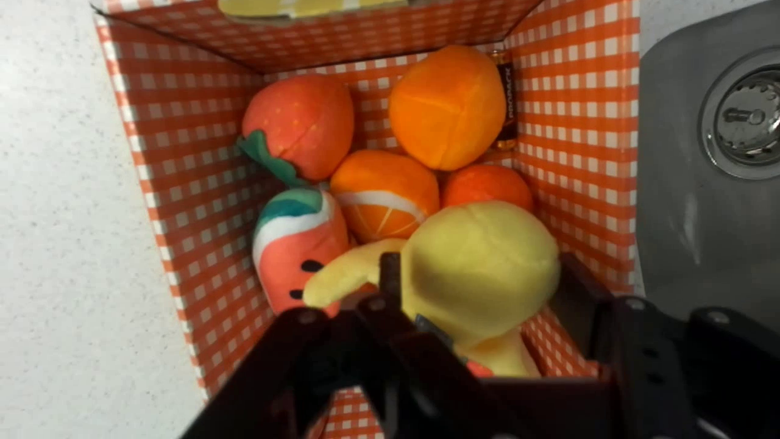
Prompt: In pixel coordinates, is x of the orange plush seen at [447, 106] minus x of the strawberry plush seen at [307, 124] positive or negative?
Response: Positive

Prompt: With image rows numbered from the top starting at zero, is the row number of the banana larger than that of the strawberry plush seen at [307, 124]?
Response: Yes

Prompt: Reading the picture like a line of English text, which of the strawberry plush seen at [307, 124] or the round pale-yellow plush seen at [487, 260] would you reach last?
Response: The round pale-yellow plush

